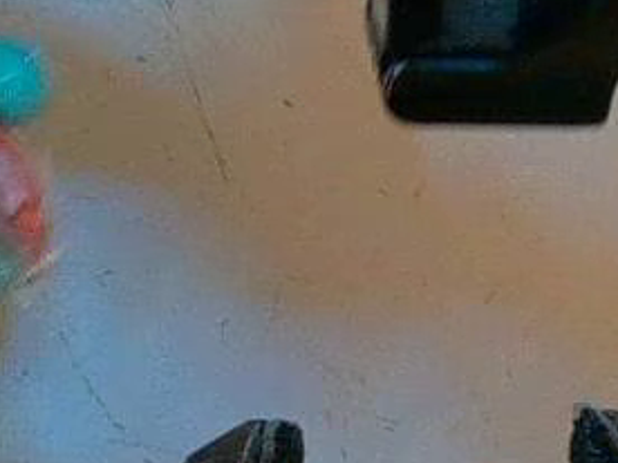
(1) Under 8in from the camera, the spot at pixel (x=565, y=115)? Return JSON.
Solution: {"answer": true}
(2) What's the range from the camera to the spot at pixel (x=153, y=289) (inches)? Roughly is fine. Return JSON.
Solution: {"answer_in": 8}
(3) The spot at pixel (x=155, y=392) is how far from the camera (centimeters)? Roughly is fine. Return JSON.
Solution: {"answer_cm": 20}
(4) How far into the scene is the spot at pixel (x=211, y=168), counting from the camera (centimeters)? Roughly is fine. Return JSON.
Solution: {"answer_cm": 20}
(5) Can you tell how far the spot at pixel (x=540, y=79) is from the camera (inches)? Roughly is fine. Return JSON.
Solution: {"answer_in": 4}
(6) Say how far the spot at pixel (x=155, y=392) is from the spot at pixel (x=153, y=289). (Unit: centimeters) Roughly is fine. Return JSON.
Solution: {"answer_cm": 2}
